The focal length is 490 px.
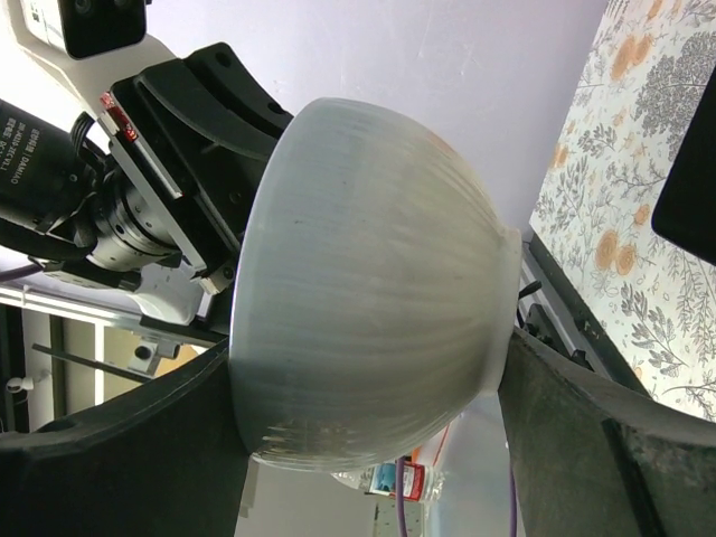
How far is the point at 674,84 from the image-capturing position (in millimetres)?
387

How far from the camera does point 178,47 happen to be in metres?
0.715

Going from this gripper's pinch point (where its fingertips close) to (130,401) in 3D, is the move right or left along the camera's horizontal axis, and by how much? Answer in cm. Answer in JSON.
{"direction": "left", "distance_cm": 4.8}

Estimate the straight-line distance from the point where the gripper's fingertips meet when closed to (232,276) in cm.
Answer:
11.2

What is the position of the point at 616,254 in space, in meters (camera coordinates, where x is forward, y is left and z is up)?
(0.420, -0.232, 0.013)

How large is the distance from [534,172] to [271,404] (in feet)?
2.287

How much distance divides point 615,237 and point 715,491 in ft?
1.411

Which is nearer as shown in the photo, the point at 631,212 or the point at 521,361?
the point at 521,361

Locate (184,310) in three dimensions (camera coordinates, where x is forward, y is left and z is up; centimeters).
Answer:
(51.2, 18.1, -4.4)

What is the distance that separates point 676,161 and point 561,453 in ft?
0.668

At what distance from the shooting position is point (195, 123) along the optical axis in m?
0.203

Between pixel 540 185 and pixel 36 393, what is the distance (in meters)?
3.035

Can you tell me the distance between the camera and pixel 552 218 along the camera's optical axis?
1.996ft

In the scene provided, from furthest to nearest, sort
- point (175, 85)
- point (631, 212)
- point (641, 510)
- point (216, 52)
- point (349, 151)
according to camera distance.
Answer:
point (631, 212) → point (216, 52) → point (175, 85) → point (349, 151) → point (641, 510)

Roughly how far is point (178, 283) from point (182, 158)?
279mm

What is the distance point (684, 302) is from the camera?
1.027 feet

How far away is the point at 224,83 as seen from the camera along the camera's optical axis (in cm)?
22.1

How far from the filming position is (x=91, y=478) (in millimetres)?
62

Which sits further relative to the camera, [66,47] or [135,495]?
[66,47]

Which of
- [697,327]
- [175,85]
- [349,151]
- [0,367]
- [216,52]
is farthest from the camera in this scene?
[0,367]

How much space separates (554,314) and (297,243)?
18.60 inches

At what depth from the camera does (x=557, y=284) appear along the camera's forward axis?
54.4 centimetres

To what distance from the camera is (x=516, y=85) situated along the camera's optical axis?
679mm

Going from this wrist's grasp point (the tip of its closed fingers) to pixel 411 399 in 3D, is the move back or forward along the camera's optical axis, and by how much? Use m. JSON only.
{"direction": "back", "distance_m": 0.033}

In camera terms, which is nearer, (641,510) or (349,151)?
(641,510)

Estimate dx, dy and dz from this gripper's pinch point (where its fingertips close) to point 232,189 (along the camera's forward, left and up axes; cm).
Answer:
(7.4, 6.4, 5.6)

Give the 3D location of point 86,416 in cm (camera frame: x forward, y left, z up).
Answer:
(7.9, 4.4, -2.4)
